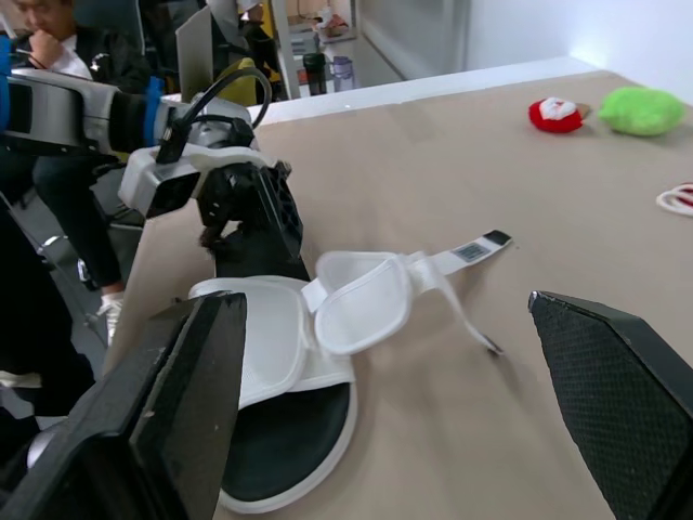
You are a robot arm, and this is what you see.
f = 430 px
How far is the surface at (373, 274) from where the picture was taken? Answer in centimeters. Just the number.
25.0
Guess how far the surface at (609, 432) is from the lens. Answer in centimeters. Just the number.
7.1
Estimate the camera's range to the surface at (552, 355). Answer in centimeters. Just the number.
9.1
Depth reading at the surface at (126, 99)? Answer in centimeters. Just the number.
37.1
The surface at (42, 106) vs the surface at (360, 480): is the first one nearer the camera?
nope
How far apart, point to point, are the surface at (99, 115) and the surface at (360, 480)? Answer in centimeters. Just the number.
35.4
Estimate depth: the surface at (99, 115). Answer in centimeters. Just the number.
36.1
